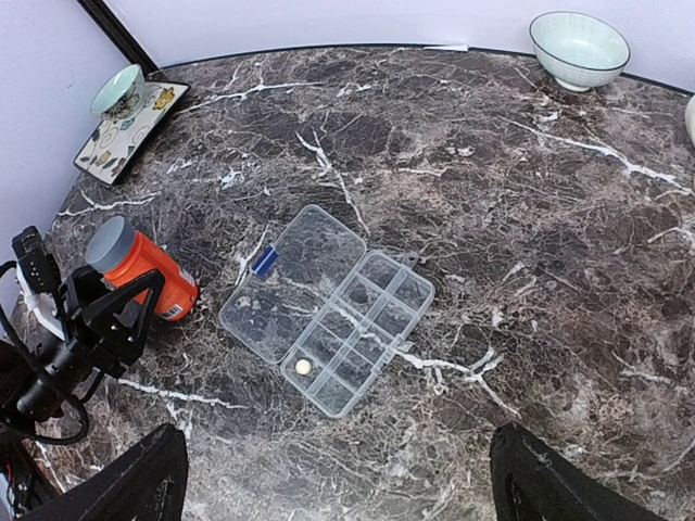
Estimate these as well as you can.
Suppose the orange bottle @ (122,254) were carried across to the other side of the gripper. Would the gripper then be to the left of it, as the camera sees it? yes
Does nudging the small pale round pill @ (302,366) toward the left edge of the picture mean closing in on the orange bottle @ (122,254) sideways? yes
